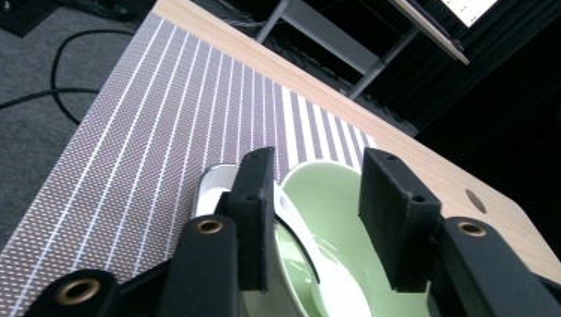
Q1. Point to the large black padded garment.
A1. can't see any large black padded garment

